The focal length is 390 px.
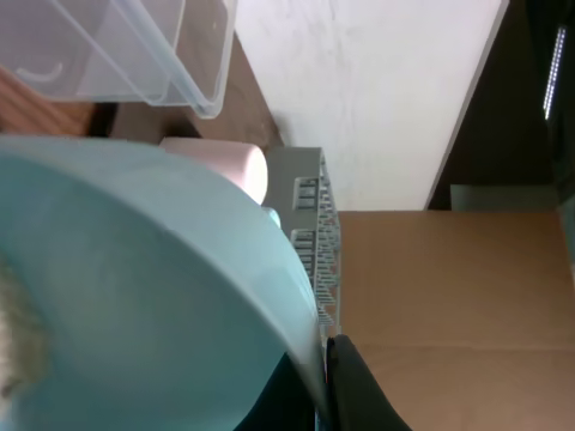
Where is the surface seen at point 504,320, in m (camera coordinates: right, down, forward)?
(0.664, 0.320, 1.125)

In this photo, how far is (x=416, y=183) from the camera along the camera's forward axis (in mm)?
1069

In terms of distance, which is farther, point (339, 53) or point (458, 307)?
point (458, 307)

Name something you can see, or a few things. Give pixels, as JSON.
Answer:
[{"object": "bowl", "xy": [115, 275]}]

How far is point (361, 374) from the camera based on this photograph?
0.070m

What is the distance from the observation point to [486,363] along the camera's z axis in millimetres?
1099

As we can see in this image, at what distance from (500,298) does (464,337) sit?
16.5 cm

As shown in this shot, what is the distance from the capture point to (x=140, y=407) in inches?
5.21

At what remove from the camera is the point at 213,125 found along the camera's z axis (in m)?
0.479

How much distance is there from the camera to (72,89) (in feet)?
0.733

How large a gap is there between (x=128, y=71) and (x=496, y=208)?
1.305m

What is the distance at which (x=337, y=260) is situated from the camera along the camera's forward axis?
1.130 m

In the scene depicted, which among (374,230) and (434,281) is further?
(374,230)

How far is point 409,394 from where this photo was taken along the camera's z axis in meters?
1.119

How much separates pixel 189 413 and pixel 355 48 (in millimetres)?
553

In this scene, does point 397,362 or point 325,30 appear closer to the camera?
point 325,30

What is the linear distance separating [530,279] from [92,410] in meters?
1.313

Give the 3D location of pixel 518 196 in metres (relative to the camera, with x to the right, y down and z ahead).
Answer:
(0.783, -0.063, 1.249)
